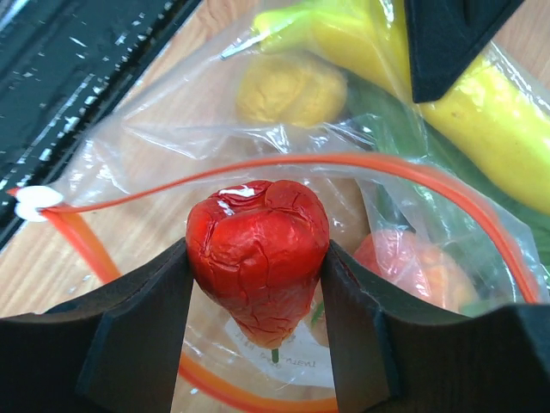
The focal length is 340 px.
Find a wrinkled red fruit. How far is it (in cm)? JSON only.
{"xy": [259, 232], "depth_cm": 11.0}
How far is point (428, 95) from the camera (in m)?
0.151
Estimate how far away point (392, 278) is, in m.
0.169
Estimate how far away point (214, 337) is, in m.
0.205
